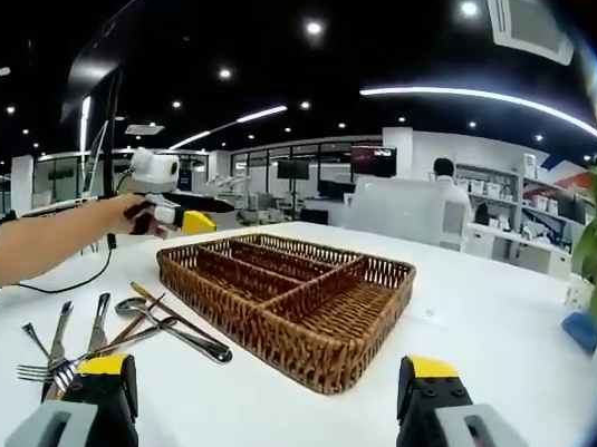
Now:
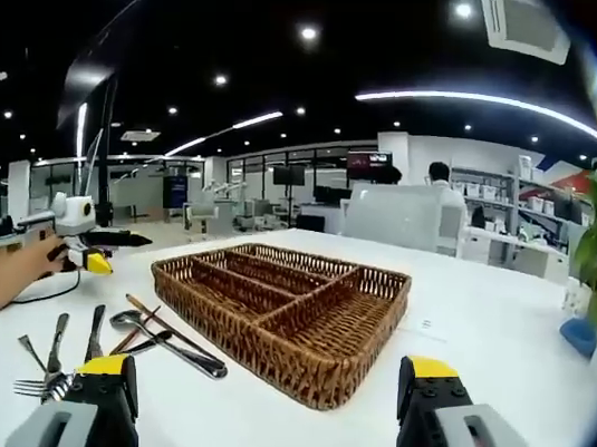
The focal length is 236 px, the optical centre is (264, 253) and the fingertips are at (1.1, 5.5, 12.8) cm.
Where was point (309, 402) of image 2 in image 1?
[315, 386]
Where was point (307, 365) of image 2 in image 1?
[313, 348]
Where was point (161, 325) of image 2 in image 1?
[166, 311]
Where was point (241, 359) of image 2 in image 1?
[247, 344]
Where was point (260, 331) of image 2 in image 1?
[266, 313]
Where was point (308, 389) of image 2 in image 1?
[314, 373]
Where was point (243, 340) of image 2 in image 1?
[249, 324]
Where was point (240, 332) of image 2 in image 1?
[246, 316]
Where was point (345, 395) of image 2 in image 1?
[351, 379]
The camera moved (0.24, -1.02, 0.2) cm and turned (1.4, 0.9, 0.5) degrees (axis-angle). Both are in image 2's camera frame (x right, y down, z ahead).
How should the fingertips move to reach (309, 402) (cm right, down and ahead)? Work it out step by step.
Same point in image 1: (315, 386)
Lens distortion: too large to triangulate
Depth ≈ 15.9 cm
Right of the camera ≈ 3.6 cm
Down from the camera ≈ 12.0 cm
From the fingertips = (right, down, depth) - fingertips = (3.6, 12.0, 15.9) - (1.1, 5.5, 12.8) = (2.5, 6.5, 3.1) cm
If I closed now, would that point be between the fingertips? no
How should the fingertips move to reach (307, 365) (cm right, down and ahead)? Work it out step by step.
Same point in image 1: (313, 348)
Lens distortion: too large to triangulate
Depth ≈ 15.8 cm
Right of the camera ≈ 3.2 cm
Down from the camera ≈ 8.2 cm
From the fingertips = (right, down, depth) - fingertips = (3.2, 8.2, 15.8) - (1.1, 5.5, 12.8) = (2.1, 2.7, 3.0) cm
If I closed now, would that point be between the fingertips? no
